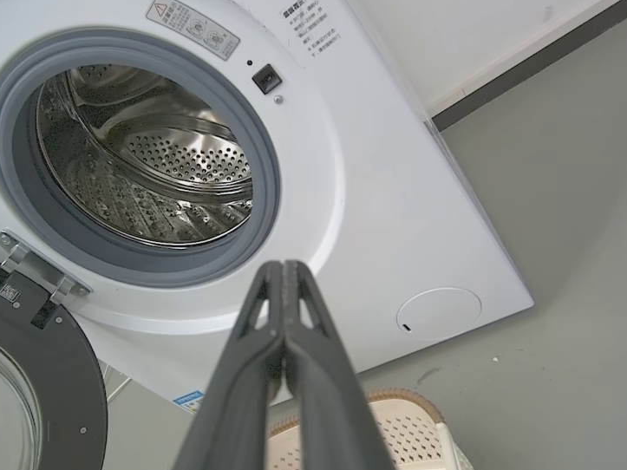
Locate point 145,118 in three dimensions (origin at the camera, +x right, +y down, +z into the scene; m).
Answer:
(-0.330, -0.229, 0.825)

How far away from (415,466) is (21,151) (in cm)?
62.7

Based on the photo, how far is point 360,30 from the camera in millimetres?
378

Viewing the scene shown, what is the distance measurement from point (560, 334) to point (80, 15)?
26.24 inches

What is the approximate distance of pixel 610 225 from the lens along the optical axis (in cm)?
65.0

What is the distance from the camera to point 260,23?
1.255 ft

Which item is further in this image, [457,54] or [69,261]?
[457,54]

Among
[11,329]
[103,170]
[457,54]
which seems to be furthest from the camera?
[457,54]

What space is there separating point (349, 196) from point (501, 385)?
1.117 ft

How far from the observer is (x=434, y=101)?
1022 millimetres

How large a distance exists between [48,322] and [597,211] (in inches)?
31.71

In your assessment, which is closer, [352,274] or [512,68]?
[352,274]

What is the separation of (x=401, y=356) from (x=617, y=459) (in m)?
0.28

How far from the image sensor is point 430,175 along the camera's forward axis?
18.42 inches

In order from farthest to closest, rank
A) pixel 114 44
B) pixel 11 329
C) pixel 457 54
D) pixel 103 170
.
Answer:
pixel 457 54
pixel 103 170
pixel 11 329
pixel 114 44

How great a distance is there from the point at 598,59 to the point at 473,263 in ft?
2.08

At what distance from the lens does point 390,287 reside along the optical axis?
57.3 cm

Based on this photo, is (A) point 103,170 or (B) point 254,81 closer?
(B) point 254,81

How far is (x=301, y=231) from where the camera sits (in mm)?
533

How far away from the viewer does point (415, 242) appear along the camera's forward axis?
524mm

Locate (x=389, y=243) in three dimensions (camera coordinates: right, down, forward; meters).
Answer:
(0.090, 0.010, 0.525)

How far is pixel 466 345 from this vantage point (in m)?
0.66

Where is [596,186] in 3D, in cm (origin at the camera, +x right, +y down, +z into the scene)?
(44.0, -7.5, 70.7)
